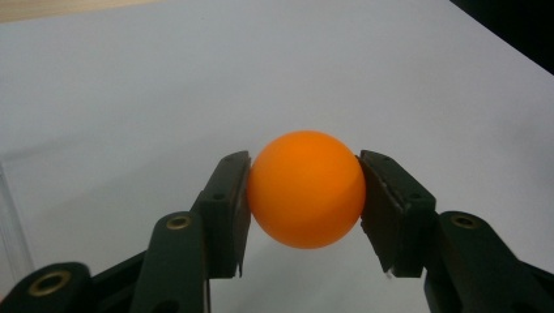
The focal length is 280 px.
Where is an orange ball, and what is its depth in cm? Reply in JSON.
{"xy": [306, 183], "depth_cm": 7.0}
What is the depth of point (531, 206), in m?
0.254
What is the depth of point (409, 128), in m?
0.269
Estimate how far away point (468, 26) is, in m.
0.424
